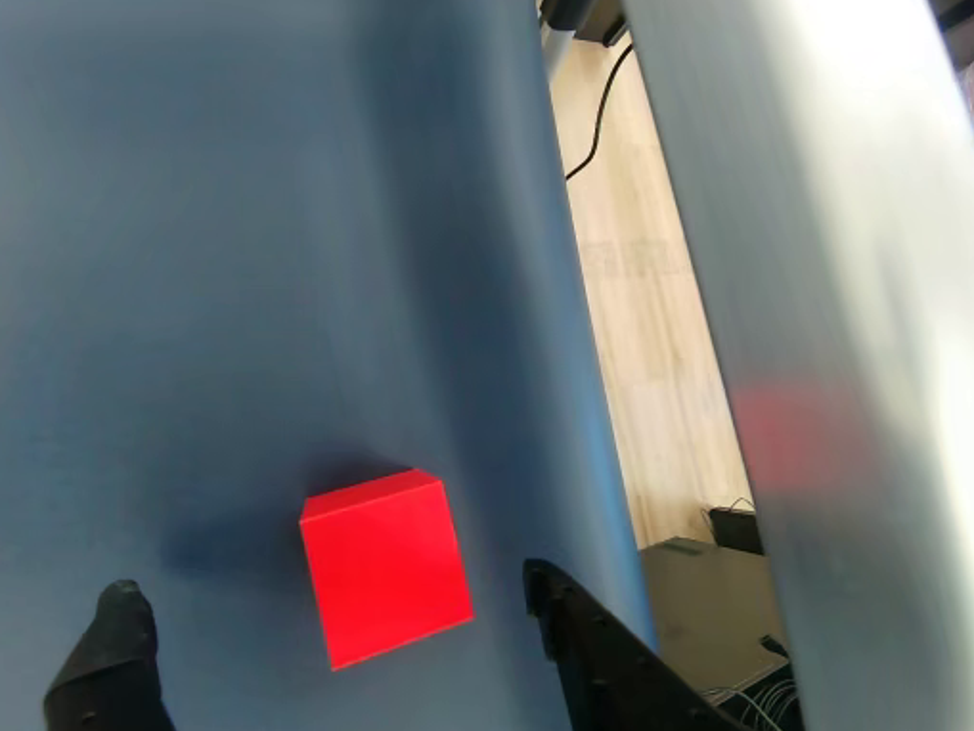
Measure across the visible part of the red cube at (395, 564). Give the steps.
True size ≈ 3.8 cm
Opposite edges: (315, 584), (458, 549)
Size in the image = sqrt((458 - 315)^2 + (584 - 549)^2) = 147 px
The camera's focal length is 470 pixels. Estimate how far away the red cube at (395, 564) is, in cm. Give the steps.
Distance = focal length * true size / size in the image = 470 * 3.8 / 147 = 12.1 cm
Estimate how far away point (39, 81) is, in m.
0.14
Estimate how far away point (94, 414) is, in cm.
14.0
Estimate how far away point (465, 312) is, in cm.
17.1
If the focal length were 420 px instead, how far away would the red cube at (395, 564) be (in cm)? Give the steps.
Distance = focal length * true size / size in the image = 420 * 3.8 / 147 = 10.9 cm
